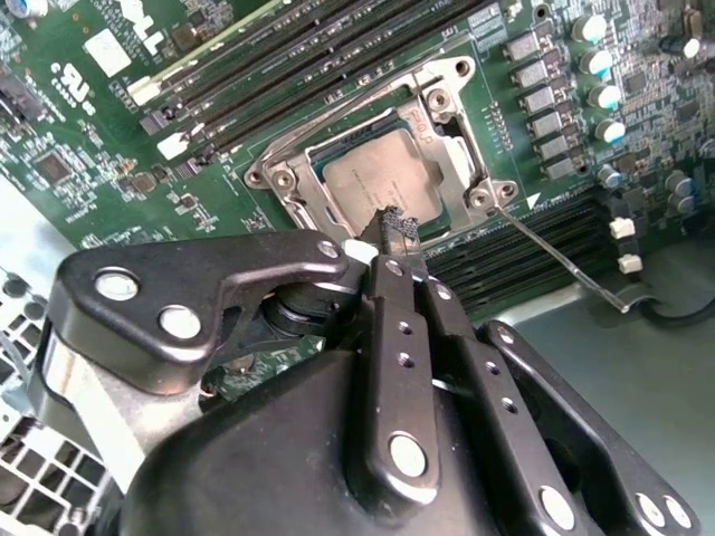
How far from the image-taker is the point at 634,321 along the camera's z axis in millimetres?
193

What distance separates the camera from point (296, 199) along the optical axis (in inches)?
7.49

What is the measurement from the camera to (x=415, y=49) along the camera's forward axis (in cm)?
16.2

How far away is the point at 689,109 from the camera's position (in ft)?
0.57

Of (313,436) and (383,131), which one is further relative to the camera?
(383,131)

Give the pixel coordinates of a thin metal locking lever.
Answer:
(564, 262)

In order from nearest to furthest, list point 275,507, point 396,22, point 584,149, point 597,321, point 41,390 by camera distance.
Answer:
point 275,507
point 41,390
point 396,22
point 584,149
point 597,321

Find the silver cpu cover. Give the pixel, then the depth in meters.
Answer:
[453, 124], 0.176 meters

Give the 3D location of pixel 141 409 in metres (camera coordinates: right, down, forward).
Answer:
(-0.032, 0.021, 0.065)

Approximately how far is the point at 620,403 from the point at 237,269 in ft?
0.52

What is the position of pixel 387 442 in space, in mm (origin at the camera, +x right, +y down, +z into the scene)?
(4, 25, 63)

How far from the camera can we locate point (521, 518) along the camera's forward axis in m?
0.06

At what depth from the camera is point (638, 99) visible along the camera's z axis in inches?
6.80

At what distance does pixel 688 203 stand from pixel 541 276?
6.7cm

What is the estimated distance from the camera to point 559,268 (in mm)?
214

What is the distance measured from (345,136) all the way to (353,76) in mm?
23

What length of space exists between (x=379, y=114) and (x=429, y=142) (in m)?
0.02

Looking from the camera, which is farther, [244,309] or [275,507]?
[244,309]

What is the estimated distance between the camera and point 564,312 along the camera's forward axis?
21.7cm
